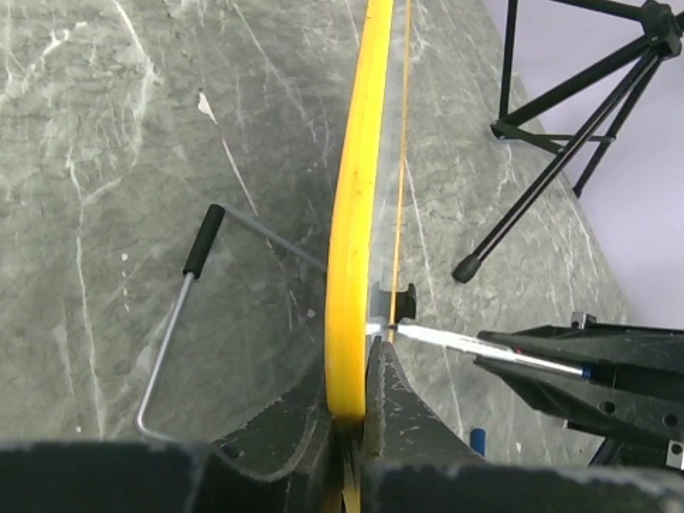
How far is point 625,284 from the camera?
817mm

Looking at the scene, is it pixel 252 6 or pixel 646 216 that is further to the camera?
pixel 646 216

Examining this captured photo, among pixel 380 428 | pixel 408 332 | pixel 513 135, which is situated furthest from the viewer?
pixel 513 135

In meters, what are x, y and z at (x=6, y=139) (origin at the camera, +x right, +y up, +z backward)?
(-0.172, 0.060, -0.299)

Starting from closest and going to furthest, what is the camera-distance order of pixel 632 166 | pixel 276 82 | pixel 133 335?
1. pixel 133 335
2. pixel 276 82
3. pixel 632 166

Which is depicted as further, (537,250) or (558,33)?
(558,33)

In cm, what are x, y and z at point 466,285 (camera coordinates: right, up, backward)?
(12.1, -2.8, -52.9)

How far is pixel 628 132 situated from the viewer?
31.06 inches

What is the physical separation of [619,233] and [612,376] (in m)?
0.574

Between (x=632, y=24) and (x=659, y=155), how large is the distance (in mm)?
188

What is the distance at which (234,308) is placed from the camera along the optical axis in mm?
348

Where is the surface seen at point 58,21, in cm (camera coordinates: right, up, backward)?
(-16.8, 13.9, -34.8)

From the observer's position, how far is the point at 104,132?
337 millimetres

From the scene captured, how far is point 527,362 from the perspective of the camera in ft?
1.064

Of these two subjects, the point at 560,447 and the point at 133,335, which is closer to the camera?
the point at 133,335

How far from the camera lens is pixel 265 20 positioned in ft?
1.577

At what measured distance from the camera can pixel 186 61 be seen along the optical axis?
40.3 cm

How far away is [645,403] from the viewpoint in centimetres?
29.5

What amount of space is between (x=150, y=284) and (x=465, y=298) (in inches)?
11.87

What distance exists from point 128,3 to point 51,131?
0.125 metres

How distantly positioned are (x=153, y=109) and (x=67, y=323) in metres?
0.154

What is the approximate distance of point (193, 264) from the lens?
337 millimetres

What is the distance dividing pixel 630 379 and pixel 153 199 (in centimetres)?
30.7
